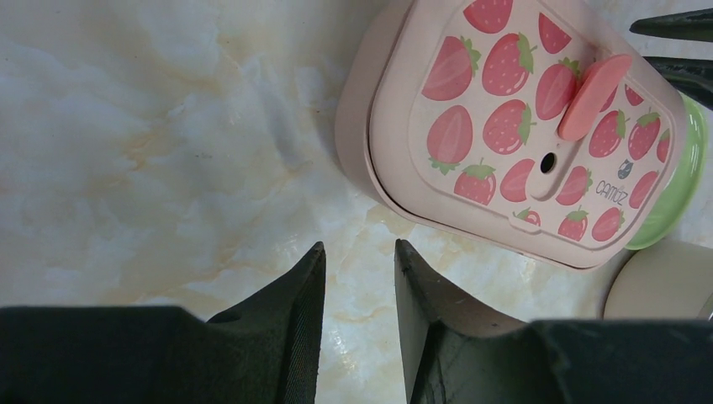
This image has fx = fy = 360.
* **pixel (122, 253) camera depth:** 0.15m
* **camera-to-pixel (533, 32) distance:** 0.14m
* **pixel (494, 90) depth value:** 0.14m
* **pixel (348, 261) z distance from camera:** 0.19m
